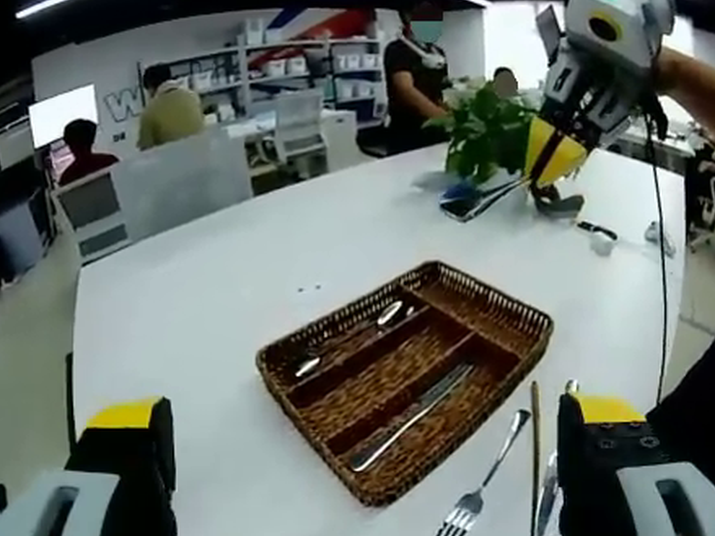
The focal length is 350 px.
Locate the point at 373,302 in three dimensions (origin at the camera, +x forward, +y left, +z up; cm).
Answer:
(54.1, -2.6, -5.4)

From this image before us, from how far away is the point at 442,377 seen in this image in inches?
16.72

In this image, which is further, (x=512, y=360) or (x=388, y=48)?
(x=388, y=48)

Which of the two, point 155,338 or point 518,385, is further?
point 155,338

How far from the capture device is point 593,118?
197mm

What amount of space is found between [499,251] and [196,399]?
634mm

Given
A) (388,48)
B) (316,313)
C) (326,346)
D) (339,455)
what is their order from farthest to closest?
(388,48)
(316,313)
(326,346)
(339,455)

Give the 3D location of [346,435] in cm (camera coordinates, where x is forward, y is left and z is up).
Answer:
(35.0, 1.2, -18.6)

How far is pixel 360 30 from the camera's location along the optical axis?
15.672 feet

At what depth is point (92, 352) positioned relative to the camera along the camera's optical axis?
0.494 m

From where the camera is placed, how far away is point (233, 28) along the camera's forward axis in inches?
155.10

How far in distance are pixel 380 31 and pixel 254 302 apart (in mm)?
5883

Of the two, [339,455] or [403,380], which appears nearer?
[339,455]

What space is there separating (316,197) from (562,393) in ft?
2.857

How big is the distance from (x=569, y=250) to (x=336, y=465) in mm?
666

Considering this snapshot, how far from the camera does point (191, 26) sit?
3586 mm

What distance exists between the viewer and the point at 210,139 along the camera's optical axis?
3.367 feet

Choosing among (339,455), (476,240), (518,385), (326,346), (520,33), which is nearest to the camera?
(339,455)

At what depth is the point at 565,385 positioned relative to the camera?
388 mm

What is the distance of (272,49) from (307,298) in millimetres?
5052

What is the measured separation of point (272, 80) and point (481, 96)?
4708 millimetres

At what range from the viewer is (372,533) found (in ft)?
0.868

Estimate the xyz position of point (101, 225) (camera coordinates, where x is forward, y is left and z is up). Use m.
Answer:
(1.624, 1.524, 0.239)
